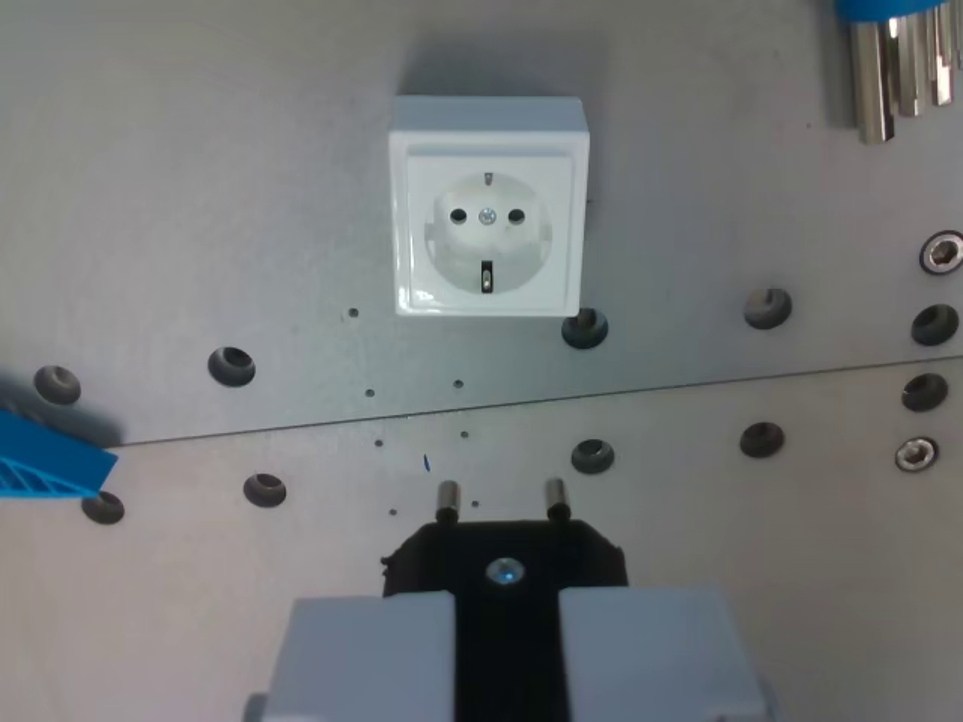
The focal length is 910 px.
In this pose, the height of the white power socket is 5 centimeters.
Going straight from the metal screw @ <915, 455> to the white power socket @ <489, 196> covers 22 centimeters.
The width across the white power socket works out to 6 centimeters.
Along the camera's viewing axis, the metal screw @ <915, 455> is 39 centimeters out.
